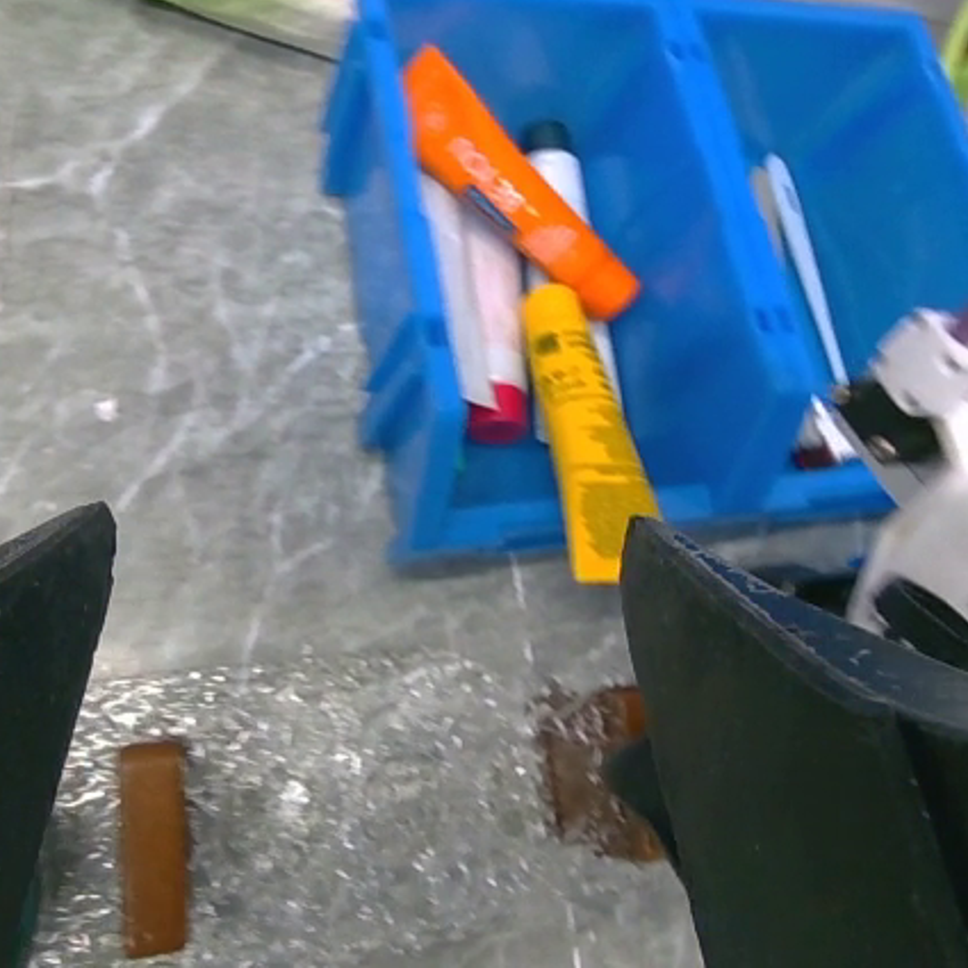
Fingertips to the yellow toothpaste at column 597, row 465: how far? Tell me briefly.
That's about 23.1 centimeters.
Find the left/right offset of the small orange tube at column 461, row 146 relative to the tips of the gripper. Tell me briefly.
It's 3.0 centimeters right.
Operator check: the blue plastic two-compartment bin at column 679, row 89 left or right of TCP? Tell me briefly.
My answer: right.
